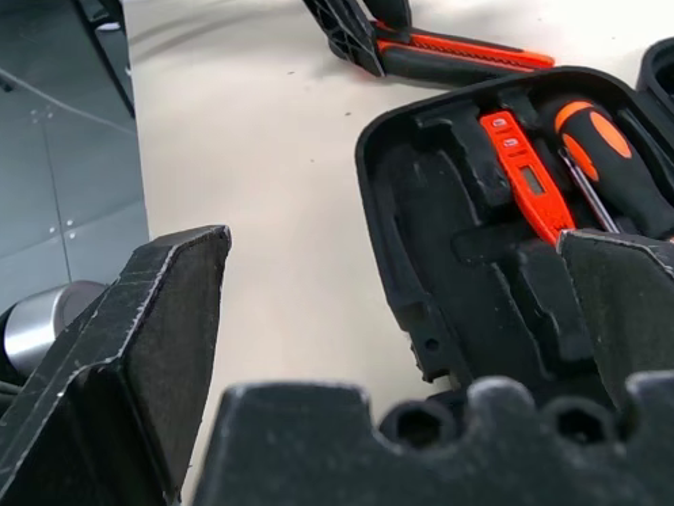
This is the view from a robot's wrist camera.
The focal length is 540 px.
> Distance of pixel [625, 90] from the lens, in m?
Approx. 0.245 meters
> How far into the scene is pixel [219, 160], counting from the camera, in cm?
Approx. 29.5 centimeters
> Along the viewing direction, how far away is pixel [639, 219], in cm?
Approx. 21.6 centimeters
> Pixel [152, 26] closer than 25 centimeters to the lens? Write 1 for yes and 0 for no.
0
